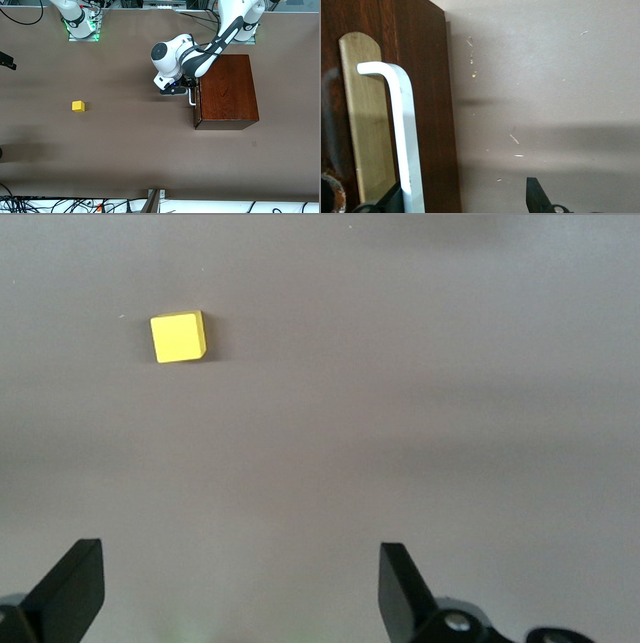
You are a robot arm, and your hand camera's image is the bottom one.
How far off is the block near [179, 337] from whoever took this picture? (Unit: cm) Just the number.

51.8

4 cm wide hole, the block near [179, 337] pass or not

No

